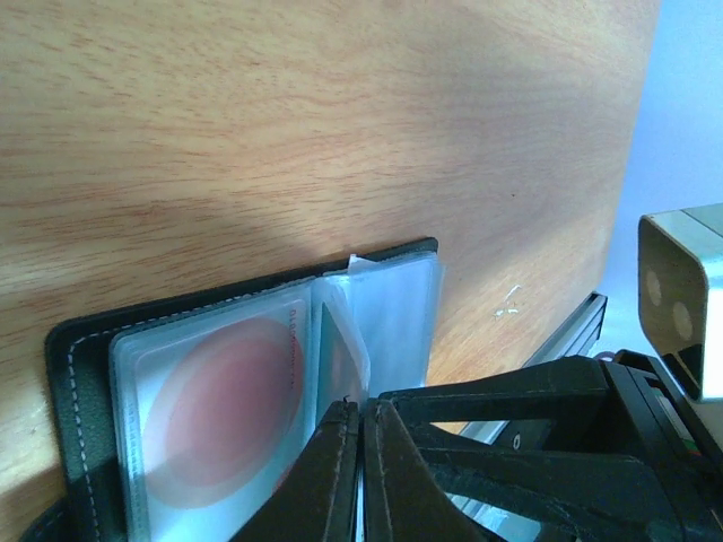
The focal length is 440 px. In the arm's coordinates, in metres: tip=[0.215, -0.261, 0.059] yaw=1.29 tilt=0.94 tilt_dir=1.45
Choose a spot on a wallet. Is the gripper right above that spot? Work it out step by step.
Wallet: at (377, 298)
Going straight down, the gripper lands at: (225, 356)
Offset right in the picture: about 0.068 m
Offset up in the picture: about -0.003 m
Picture right, in the arm's axes = (cos(yaw), sin(yaw)) = (cos(1.29), sin(1.29)) = (0.277, 0.961)
Picture up, in the arm's axes = (-sin(yaw), cos(yaw)) = (-0.961, 0.277)
Move = offset right * picture right + offset up * picture up = 0.068 * (0.277, 0.961) + (-0.003) * (-0.961, 0.277) = (0.022, 0.065) m
New position = tip + move = (0.215, -0.261) + (0.022, 0.065) = (0.237, -0.196) m
Length of the move = sqrt(0.022^2 + 0.065^2) = 0.069 m
Lined up (within 0.02 m)? 0.069 >= 0.02, so no
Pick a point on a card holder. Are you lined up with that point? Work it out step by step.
Card holder: at (76, 347)
Going straight down, the gripper lands at: (225, 356)
Offset right in the picture: about -0.034 m
Offset up in the picture: about 0.016 m
Picture right, in the arm's axes = (cos(yaw), sin(yaw)) = (cos(1.29), sin(1.29)) = (0.277, 0.961)
Picture up, in the arm's axes = (-sin(yaw), cos(yaw)) = (-0.961, 0.277)
Move = offset right * picture right + offset up * picture up = -0.034 * (0.277, 0.961) + 0.016 * (-0.961, 0.277) = (-0.025, -0.028) m
New position = tip + move = (0.215, -0.261) + (-0.025, -0.028) = (0.190, -0.289) m
Length of the move = sqrt((-0.025)^2 + (-0.028)^2) = 0.038 m
Lined up (within 0.02 m)? 0.038 >= 0.02, so no
